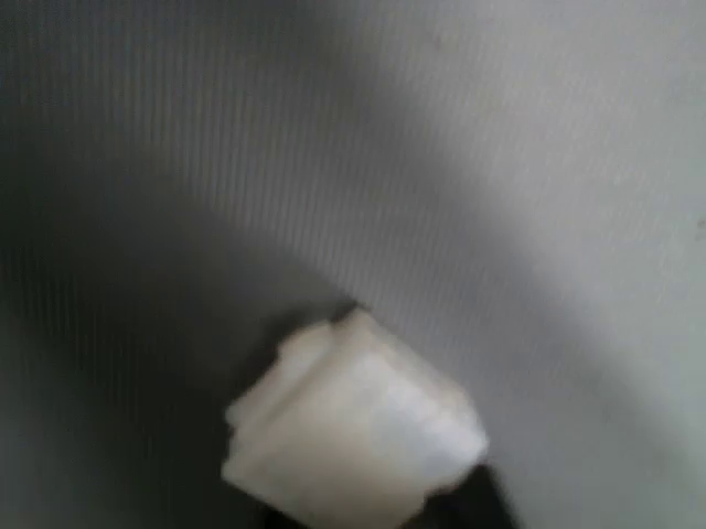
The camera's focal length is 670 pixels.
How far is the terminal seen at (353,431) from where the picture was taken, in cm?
The depth is 9.2 centimeters.

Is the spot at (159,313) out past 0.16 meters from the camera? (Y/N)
N

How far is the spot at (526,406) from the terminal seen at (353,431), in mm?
~32 millimeters

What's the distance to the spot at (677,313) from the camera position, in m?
It's about 0.103 meters away.

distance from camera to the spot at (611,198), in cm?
The spot at (611,198) sits about 9.3 centimeters away.

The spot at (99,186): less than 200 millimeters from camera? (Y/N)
Y

